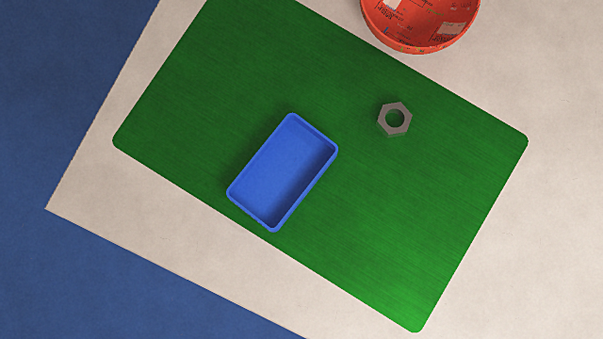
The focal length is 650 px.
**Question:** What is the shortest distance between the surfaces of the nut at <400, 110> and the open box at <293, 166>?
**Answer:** about 59 mm

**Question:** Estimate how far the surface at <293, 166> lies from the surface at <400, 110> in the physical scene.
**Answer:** about 149 mm

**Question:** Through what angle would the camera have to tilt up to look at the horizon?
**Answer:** about 80 deg

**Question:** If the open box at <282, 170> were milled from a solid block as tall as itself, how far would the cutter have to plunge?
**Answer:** about 25 mm

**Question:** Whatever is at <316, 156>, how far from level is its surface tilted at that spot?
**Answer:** about 0 deg

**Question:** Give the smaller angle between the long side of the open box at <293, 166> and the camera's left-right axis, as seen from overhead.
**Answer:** about 52 deg

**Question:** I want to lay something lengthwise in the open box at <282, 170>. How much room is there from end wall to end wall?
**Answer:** about 125 mm

